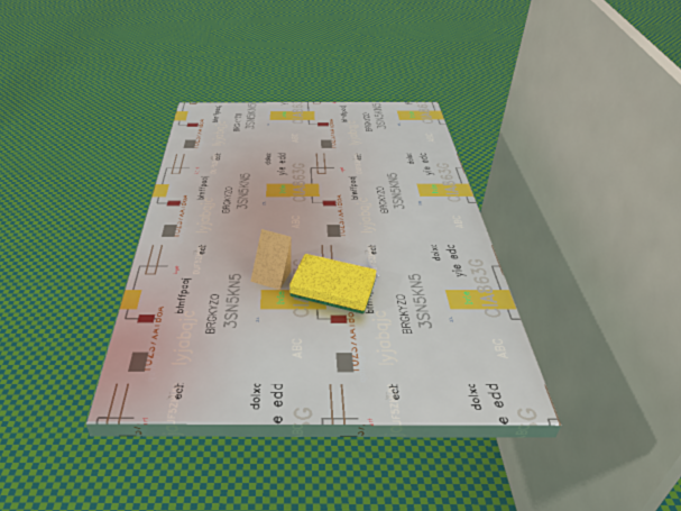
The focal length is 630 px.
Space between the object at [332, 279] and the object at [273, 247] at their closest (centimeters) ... 1.5
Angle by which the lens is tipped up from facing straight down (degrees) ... 49
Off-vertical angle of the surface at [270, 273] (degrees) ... 33
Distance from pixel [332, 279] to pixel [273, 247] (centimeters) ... 10.0
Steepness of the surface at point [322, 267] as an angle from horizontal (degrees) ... 0
